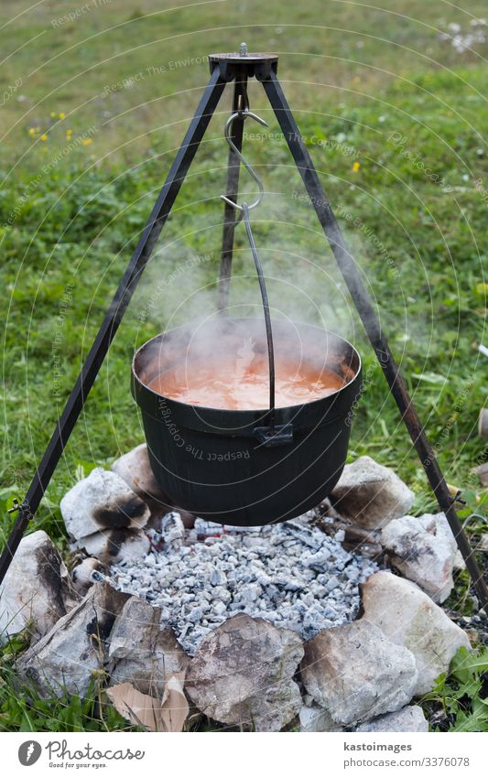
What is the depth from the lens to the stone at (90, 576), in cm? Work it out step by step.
Opposite edges: (74, 588), (106, 565)
Real size across the line of sight ≈ 13.9 cm
Size in the image = √((106 - 74)² + (588 - 565)²) = 39 px
Focal length ≈ 700 px
Distance from the camera = focal length × real size / size in the image = 700 × 13.9 / 39 = 249.5 cm
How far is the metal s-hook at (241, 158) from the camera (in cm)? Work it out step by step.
Opposite edges: (247, 109), (240, 210)
Real size across the line of sight ≈ 29.0 cm
Size in the image = √((247 - 240)² + (210 - 109)²) = 101 px
Distance from the camera = focal length × real size / size in the image = 700 × 29.0 / 101 = 201.0 cm
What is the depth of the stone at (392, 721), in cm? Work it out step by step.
Opposite edges: (353, 729), (428, 729)
Real size across the line of sight ≈ 21.6 cm
Size in the image = 428 - 353 = 75 px
Distance from the camera = focal length × real size / size in the image = 700 × 21.6 / 75 = 201.6 cm
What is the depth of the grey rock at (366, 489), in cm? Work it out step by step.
Opposite edges: (340, 475), (407, 514)
Real size across the line of sight ≈ 29.7 cm
Size in the image = √((407 - 340)² + (514 - 475)²) = 78 px
Distance from the camera = focal length × real size / size in the image = 700 × 29.7 / 78 = 266.5 cm
